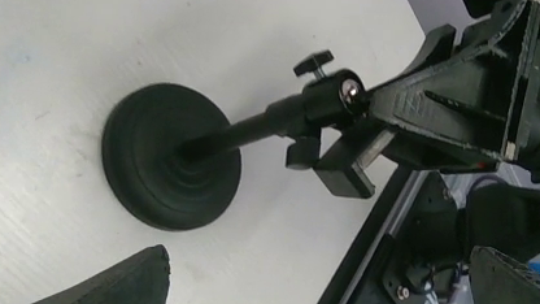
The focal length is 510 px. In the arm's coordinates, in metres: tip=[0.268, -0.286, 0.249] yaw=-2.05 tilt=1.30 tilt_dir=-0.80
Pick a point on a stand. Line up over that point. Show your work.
Stand: at (171, 155)
Spot straight below the gripper: (26, 296)
Error right in the picture ≈ 0.077 m
Error up in the picture ≈ 0.105 m
Picture right, in the arm's axes = (cos(yaw), sin(yaw)) = (cos(-2.05), sin(-2.05)) = (-0.461, -0.887)
Picture up, in the arm's axes = (-sin(yaw), cos(yaw)) = (0.887, -0.461)
Move = error right * picture right + error up * picture up = 0.077 * (-0.461, -0.887) + 0.105 * (0.887, -0.461) = (0.058, -0.117) m
Target = tip + move = (0.268, -0.286) + (0.058, -0.117) = (0.326, -0.403) m
Length of the move = sqrt(0.058^2 + (-0.117)^2) = 0.131 m
Already lined up (within 0.02 m)? 0.131 >= 0.02, so no
